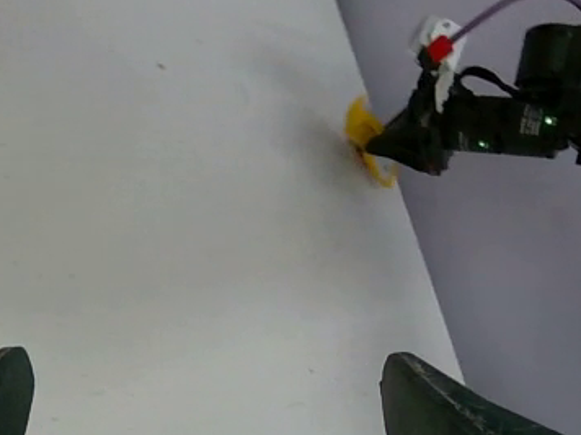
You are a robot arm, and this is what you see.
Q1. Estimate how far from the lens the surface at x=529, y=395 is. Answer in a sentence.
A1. From where the picture was taken, the surface at x=529, y=395 is about 0.845 meters away.

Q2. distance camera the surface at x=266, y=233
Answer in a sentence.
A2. In this image, the depth of the surface at x=266, y=233 is roughly 0.619 meters.

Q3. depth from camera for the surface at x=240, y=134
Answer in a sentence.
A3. The camera depth at the surface at x=240, y=134 is 0.645 meters.

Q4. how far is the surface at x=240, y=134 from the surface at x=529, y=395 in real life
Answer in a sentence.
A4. The real-world distance between the surface at x=529, y=395 and the surface at x=240, y=134 is approximately 0.518 meters.

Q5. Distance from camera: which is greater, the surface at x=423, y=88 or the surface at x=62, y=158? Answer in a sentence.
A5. Seen from the camera, of the surface at x=423, y=88 and the surface at x=62, y=158 the further one is the surface at x=423, y=88.

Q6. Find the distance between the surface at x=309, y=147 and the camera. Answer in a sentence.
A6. Seen from the camera, the surface at x=309, y=147 lies at a depth of 0.738 meters.

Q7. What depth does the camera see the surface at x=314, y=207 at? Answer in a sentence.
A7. The surface at x=314, y=207 lies at roughly 0.700 meters from the camera.

